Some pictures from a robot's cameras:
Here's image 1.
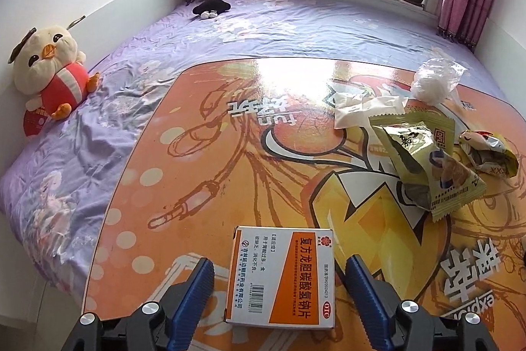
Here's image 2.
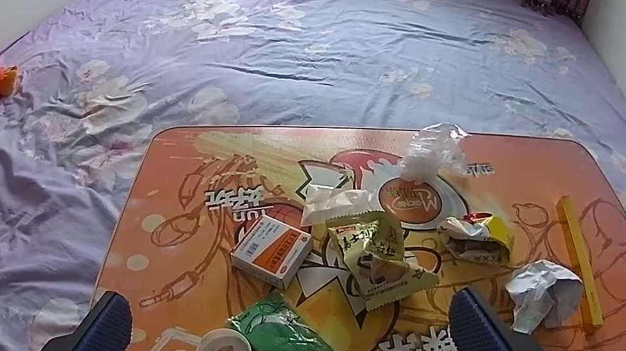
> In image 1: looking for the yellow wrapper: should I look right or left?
right
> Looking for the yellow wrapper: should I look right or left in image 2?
right
